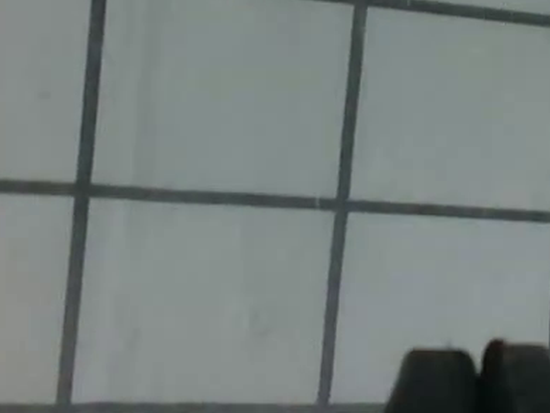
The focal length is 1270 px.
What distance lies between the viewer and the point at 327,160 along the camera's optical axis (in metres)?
0.244

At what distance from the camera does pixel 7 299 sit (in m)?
0.236

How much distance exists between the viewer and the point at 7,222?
234mm

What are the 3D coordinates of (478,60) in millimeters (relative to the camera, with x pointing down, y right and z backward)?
(-29, 40, -248)

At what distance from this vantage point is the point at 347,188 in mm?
246

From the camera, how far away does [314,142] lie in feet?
0.798

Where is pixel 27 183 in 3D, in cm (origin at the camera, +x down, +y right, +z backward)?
(-0.4, -4.3, -23.3)

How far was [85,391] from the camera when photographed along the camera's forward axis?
0.242m

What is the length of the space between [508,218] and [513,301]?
17mm

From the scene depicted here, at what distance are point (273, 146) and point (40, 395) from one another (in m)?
0.061

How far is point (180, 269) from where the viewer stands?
0.241m

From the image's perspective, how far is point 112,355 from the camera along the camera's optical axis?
0.792 ft

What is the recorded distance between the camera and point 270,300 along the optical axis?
0.808 feet

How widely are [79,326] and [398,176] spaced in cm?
6.5

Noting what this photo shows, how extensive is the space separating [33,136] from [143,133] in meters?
0.019

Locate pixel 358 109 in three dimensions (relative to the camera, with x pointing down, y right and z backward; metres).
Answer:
(-0.019, 0.016, -0.244)

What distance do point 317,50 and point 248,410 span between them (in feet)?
0.229

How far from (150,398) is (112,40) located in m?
0.067
